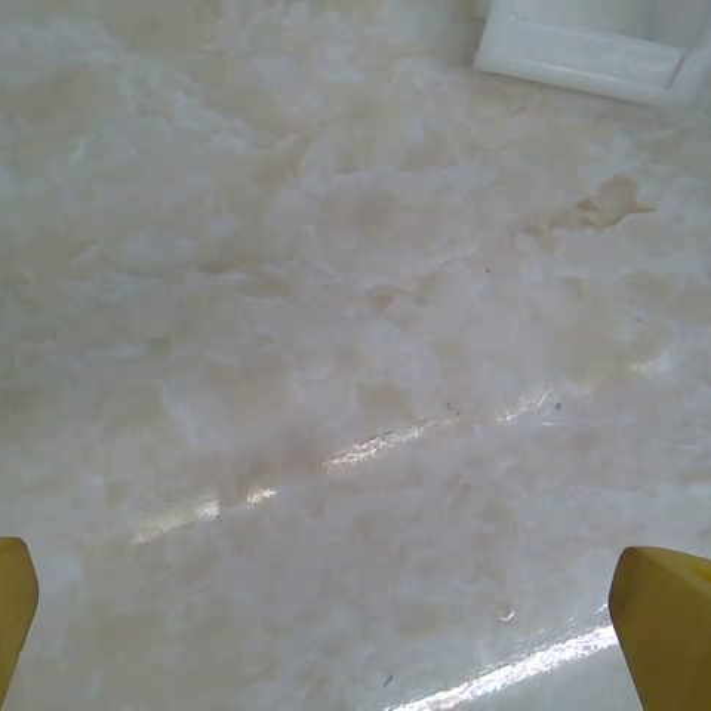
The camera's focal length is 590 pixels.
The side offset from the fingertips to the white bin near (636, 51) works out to 16.4 cm right.
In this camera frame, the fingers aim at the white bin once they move up.
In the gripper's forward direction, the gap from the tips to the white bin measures 27.6 cm.
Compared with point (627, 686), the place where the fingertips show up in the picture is higher.
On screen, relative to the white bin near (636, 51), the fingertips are lower.
